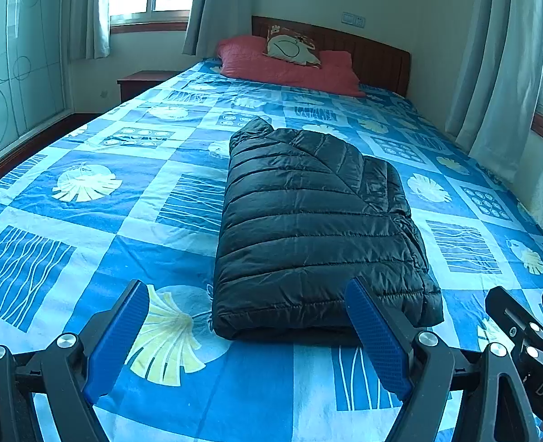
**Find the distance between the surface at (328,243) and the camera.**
26.7 cm

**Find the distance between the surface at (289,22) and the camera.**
148.5 cm

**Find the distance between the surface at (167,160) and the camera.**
50.7 cm

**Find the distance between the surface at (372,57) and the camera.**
156.6 cm

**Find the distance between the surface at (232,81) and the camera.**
121.9 cm

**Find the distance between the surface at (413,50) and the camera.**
151.2 cm

